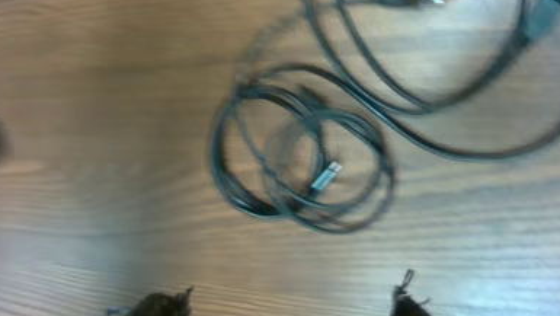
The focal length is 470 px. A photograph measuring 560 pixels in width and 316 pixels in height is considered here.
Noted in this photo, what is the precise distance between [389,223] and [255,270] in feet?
0.435

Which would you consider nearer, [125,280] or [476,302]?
[476,302]

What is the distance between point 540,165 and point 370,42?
140 mm

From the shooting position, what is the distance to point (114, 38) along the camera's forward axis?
41.9 centimetres

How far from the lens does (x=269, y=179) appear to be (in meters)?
0.392

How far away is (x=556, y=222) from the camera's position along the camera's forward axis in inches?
12.24

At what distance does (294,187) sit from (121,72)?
0.189 m

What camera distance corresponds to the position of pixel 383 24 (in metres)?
0.322

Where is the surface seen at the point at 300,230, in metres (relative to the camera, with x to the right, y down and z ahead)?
(0.017, 0.060, 0.394)

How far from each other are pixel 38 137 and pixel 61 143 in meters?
0.033

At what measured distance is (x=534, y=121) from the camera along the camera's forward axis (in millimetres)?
300

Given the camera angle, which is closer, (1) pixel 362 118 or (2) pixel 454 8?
(2) pixel 454 8

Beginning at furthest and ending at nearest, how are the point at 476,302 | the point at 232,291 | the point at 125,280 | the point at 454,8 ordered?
the point at 125,280
the point at 232,291
the point at 476,302
the point at 454,8

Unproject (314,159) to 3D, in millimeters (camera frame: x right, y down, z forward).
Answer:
(28, 1, 371)

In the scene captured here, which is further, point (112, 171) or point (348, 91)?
point (112, 171)

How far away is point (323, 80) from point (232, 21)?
3.46 inches

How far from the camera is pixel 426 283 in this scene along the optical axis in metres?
0.360

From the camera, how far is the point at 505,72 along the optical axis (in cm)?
29.9

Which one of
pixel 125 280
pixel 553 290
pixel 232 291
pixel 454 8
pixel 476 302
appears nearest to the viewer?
pixel 454 8

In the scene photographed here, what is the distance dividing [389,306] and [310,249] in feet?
0.253

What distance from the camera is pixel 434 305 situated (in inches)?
14.29

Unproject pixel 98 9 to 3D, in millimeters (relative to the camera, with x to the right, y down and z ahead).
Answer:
(-161, -132, 417)

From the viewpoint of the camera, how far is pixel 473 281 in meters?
0.345
